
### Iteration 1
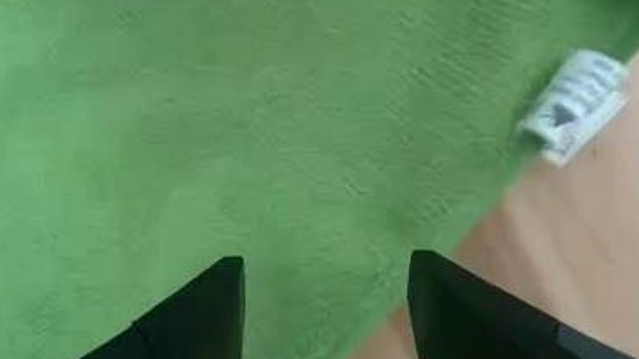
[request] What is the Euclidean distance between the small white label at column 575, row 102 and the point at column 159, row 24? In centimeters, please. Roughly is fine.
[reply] 11cm
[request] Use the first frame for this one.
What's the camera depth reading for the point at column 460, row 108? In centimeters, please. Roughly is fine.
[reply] 14cm

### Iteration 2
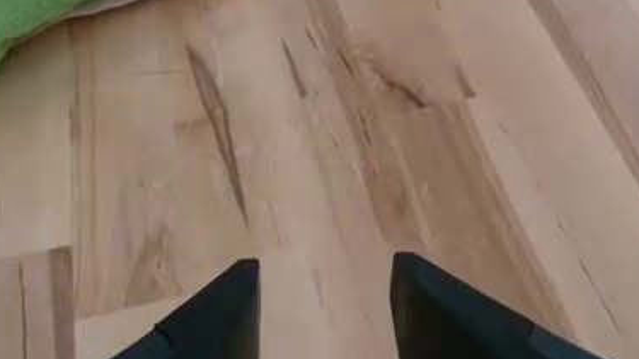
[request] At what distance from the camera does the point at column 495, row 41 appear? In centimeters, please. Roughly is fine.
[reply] 26cm
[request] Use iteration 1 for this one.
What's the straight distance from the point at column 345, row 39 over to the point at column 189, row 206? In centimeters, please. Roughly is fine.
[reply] 6cm
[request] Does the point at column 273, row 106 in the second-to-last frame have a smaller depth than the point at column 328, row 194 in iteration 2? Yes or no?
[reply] yes
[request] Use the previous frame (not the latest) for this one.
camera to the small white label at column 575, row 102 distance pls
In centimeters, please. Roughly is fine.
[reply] 13cm
